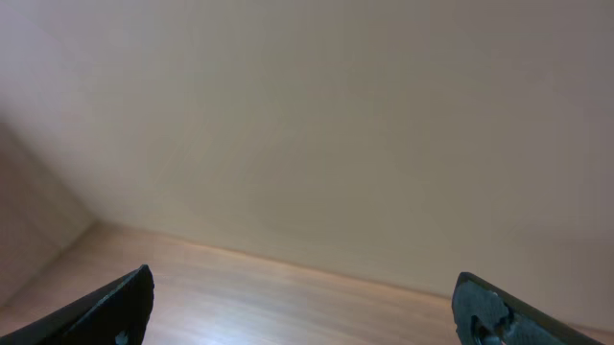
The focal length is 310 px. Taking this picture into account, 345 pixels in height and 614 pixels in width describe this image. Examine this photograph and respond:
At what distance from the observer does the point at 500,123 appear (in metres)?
0.270

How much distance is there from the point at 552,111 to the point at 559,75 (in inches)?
1.25

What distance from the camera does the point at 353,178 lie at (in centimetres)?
38.6

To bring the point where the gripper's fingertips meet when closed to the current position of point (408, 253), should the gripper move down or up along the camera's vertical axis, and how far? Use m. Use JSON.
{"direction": "down", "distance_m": 0.082}

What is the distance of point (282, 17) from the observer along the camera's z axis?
28.1cm

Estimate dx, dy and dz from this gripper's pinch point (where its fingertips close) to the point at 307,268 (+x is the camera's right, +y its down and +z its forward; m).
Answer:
(0.007, 0.149, 0.494)

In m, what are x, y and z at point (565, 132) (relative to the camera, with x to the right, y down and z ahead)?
(0.217, -0.033, 0.256)

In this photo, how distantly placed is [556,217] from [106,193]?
0.842 m

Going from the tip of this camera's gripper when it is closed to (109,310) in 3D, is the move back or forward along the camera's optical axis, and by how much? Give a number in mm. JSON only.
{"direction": "back", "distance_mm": 21}

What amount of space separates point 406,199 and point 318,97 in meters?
0.164

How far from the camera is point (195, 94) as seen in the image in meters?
0.390

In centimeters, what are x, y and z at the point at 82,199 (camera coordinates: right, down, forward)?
(-59.6, 7.5, 83.2)

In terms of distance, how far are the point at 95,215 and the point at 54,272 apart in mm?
170

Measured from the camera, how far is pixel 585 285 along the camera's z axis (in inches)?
14.10

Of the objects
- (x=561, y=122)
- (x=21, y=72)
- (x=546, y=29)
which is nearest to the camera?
(x=546, y=29)

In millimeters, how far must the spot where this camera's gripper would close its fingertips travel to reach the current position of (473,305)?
48

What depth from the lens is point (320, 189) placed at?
1.385ft

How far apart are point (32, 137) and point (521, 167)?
89.9 centimetres

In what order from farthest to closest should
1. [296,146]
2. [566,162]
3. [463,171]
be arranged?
[296,146] > [463,171] > [566,162]

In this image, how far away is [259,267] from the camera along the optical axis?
24.38 inches

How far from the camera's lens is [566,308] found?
39.6 centimetres

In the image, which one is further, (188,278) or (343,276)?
(188,278)

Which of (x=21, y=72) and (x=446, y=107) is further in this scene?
(x=21, y=72)

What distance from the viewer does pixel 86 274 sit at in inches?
28.90

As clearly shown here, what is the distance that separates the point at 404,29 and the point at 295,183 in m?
0.246

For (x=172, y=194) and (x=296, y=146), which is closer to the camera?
(x=296, y=146)

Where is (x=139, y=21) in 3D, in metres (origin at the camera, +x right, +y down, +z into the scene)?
(-0.185, -0.170, 0.347)
